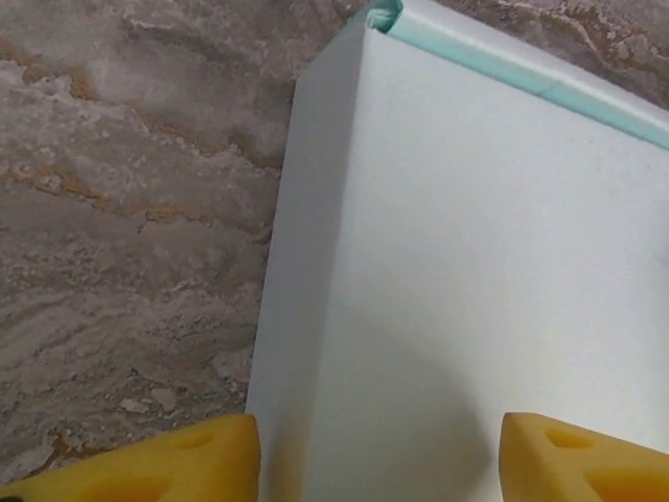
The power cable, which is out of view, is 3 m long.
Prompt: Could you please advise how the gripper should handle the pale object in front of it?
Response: Please grip it gently by its edges so that its sides aren't dented.

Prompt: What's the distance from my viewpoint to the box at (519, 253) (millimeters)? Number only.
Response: 100

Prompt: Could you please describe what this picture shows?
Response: A pale, box-like object with a mint-green strip along its top edge sits on a brown and grey stone-patterned surface, with two yellow gripper fingers at the bottom of the view.

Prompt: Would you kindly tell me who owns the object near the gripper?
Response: Sorry, the photo can't tell me that.

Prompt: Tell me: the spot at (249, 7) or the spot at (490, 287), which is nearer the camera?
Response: spot at (490, 287)

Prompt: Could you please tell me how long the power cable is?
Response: The power cable is 3 m long.

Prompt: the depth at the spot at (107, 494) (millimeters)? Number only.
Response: 73

